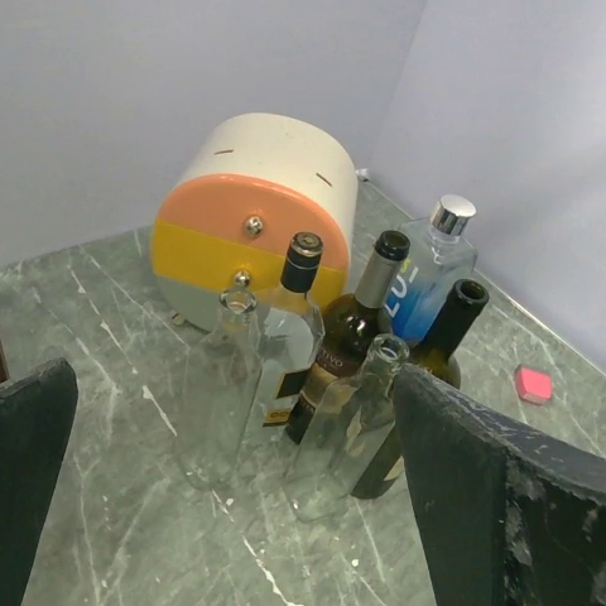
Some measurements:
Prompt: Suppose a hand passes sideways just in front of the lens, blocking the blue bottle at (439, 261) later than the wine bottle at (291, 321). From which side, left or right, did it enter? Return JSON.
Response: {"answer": "left"}

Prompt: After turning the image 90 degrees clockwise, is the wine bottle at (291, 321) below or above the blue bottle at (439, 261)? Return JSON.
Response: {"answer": "above"}

